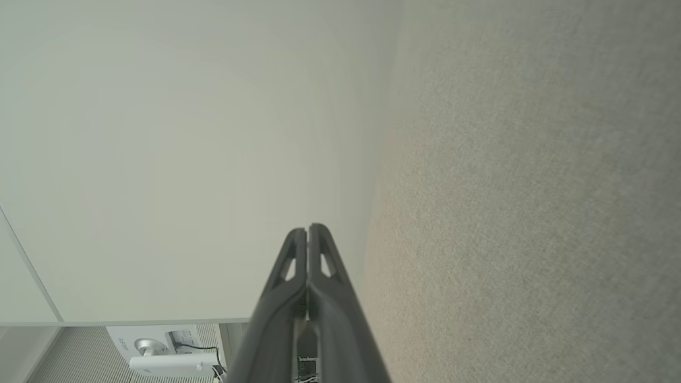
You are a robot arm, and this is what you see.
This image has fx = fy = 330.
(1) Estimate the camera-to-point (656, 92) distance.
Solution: About 12.9 centimetres.
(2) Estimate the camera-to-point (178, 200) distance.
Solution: About 77.3 centimetres.
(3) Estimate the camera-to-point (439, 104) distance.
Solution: About 28.8 centimetres.
